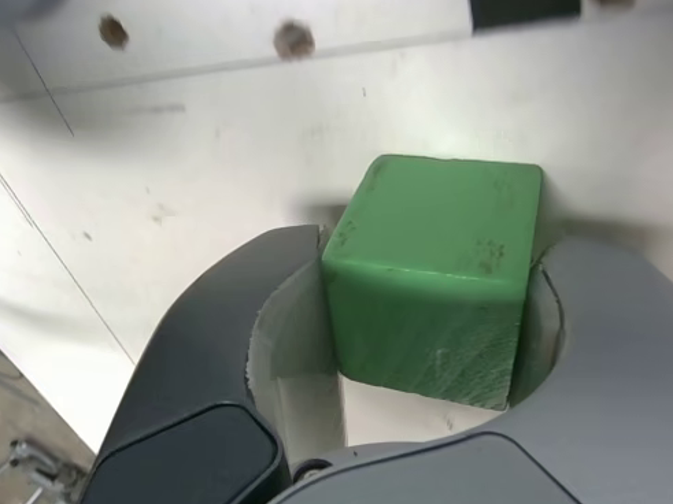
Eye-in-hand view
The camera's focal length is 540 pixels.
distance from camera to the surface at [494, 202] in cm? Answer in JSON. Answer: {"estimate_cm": 11.3}
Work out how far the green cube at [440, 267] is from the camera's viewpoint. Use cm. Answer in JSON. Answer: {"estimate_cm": 10.0}
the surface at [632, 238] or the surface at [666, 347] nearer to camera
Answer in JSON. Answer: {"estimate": "surface at [666, 347]"}
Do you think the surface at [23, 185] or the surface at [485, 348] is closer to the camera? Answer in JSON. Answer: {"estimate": "surface at [485, 348]"}
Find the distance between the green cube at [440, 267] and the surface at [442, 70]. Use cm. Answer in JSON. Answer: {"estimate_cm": 4.7}
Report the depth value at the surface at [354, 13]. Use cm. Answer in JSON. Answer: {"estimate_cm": 11.8}
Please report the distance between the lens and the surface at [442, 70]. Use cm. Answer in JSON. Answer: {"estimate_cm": 11.9}
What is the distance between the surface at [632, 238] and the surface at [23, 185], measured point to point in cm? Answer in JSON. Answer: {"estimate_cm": 20.1}
